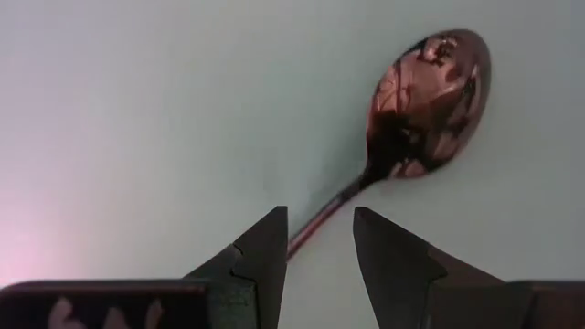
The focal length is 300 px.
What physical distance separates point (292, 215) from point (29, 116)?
105 millimetres

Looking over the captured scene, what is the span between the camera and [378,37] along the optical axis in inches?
3.96

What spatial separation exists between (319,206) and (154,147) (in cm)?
6.8

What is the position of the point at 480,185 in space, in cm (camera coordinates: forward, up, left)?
(12.3, -0.8, -7.7)

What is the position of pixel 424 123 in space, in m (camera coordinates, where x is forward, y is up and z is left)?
(0.103, 0.015, -0.045)

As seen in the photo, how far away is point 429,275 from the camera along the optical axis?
6.0cm

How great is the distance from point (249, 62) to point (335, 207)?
66 mm

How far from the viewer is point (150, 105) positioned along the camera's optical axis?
0.349ft

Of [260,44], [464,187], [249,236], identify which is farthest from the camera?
[464,187]

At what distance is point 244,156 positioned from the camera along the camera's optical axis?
0.11m

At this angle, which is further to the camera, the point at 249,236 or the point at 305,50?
the point at 305,50

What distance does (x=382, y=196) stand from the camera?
0.12 meters

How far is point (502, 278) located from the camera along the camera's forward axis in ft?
0.47

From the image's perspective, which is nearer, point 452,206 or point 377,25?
point 377,25

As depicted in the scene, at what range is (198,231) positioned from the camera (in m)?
0.12

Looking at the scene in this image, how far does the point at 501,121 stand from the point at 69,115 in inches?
6.35

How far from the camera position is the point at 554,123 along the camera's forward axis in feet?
0.37
